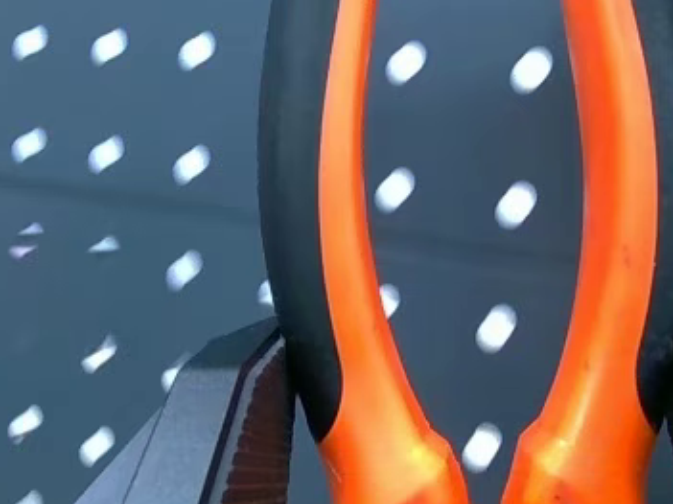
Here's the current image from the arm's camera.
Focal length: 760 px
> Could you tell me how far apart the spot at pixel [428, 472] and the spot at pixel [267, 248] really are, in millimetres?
Roughly 31 mm.
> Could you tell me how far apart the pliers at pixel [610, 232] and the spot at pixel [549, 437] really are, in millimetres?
Roughly 24 mm.
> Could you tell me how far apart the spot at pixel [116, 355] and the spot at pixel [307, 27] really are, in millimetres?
Roughly 110 mm.
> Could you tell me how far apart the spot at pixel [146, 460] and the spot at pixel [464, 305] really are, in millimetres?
Roughly 86 mm.
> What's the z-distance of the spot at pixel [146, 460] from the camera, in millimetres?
It's 69 mm away.
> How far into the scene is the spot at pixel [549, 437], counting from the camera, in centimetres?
Somewhere near 8.1 cm.
